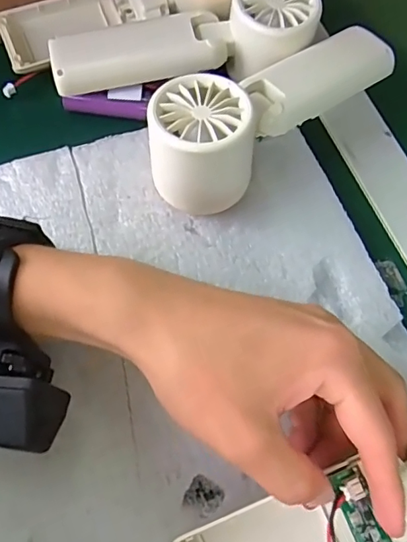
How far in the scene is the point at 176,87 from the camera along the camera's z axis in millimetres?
264

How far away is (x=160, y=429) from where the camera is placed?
0.254 m

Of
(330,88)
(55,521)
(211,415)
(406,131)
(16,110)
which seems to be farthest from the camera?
(406,131)

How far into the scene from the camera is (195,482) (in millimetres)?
247

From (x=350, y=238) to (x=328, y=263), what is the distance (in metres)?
0.020

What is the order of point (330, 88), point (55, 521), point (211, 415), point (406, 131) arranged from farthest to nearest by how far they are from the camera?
point (406, 131) → point (330, 88) → point (55, 521) → point (211, 415)

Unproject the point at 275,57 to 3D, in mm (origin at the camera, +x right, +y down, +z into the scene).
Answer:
(43, -128, 304)

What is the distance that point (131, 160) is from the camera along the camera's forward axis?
1.018 feet

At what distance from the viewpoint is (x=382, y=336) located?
27.4 cm

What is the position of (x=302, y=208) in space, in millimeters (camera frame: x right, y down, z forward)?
(58, -37, 298)

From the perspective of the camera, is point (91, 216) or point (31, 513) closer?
point (31, 513)

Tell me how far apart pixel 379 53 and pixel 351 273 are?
0.458 ft

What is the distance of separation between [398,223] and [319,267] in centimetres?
6.8

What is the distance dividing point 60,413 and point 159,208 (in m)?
0.128

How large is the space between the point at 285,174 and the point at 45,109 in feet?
0.525

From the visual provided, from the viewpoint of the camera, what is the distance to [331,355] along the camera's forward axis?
0.625 ft

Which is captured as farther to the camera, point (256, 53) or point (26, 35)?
point (26, 35)

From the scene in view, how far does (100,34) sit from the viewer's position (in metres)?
0.315

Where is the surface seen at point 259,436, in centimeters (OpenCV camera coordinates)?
(2.1, 6.1, 18.6)

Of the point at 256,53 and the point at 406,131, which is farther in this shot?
the point at 406,131

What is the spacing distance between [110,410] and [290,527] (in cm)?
10.0

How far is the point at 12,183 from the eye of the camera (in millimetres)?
298

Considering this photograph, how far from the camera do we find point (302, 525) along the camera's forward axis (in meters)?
0.225
